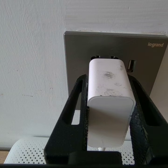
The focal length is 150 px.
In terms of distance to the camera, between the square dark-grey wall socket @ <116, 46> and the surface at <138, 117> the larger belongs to the square dark-grey wall socket @ <116, 46>.
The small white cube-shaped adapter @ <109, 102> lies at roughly 9.0 cm from the camera.
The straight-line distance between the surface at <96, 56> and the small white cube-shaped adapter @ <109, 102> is 5.2 cm.
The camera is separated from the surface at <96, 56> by 12.8 cm.
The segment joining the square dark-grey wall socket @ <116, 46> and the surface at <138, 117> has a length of 6.3 cm.
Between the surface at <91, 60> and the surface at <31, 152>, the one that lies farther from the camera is the surface at <31, 152>.
